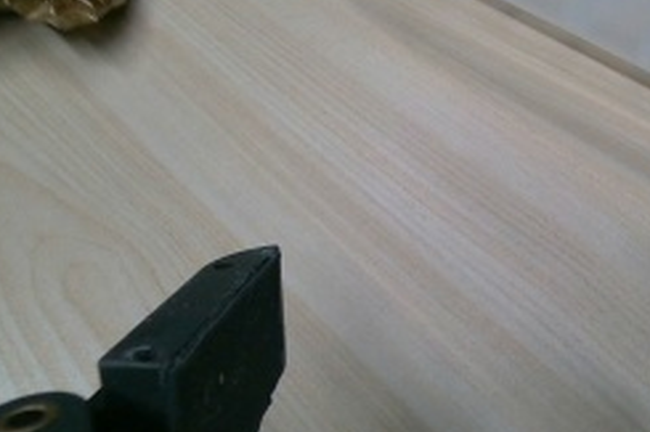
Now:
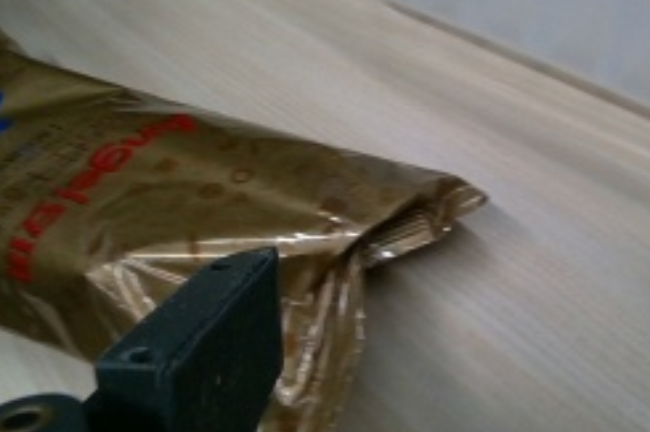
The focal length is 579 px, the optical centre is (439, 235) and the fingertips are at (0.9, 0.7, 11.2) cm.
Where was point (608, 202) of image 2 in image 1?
[644, 192]
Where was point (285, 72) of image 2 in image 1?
[296, 24]
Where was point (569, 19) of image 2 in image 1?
out of view
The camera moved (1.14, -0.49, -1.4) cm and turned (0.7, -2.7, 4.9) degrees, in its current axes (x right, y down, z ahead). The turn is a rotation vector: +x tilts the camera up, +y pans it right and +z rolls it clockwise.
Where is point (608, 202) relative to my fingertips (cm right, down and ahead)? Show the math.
Same point in image 1: (644, 192)
Lens distortion: small
With the camera's turn undone = (644, 192) rotated by (-0.7, 2.7, -4.9) degrees = (671, 180)
Parallax in x = 671 − 608 = 63 px
Pixels from centre = 671 − 439 = 232 px
Depth = (focal length × move right − pixels from centre × move ahead) ÷ parallax = (579 × 1.14 − 232 × (-1.4)) ÷ 63 = (660.06 − (-324.8)) ÷ 63 = 984.86 ÷ 63 = 15.6 cm
Right of the camera = (x − centre x) × depth ÷ focal length = (608 − 439) × 15.6 ÷ 579 = 4.6 cm
Down from the camera = (y − centre y) × depth ÷ focal length = (202 − 235) × 15.6 ÷ 579 = -0.9 cm
Offset = (right, down, depth) − fingertips = (4.6, -0.9, 15.6) − (0.9, 0.7, 11.2) = (3.7, -1.6, 4.4) cm
Would the fingertips close on that exact spot? no
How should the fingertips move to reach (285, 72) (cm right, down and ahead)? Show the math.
Same point in image 1: (296, 24)
Lens distortion: small
With the camera's turn undone = (296, 24) rotated by (-0.7, 2.7, -4.9) degrees = (308, 46)
Parallax in y = 46 − 72 = -26 px
Pixels from centre = 46 − 235 = -189 px
Depth = (focal length × move down − pixels from centre × move ahead) ÷ parallax = (579 × (-0.49) − (-189) × (-1.4)) ÷ (-26) = (-283.71 − 264.6) ÷ (-26) = -548.31 ÷ (-26) = 21.1 cm
Right of the camera = (x − centre x) × depth ÷ focal length = (285 − 439) × 21.1 ÷ 579 = -5.6 cm
Down from the camera = (y − centre y) × depth ÷ focal length = (72 − 235) × 21.1 ÷ 579 = -5.9 cm
Offset = (right, down, depth) − fingertips = (-5.6, -5.9, 21.1) − (0.9, 0.7, 11.2) = (-6.5, -6.6, 9.9) cm
Would the fingertips close on that exact spot? no
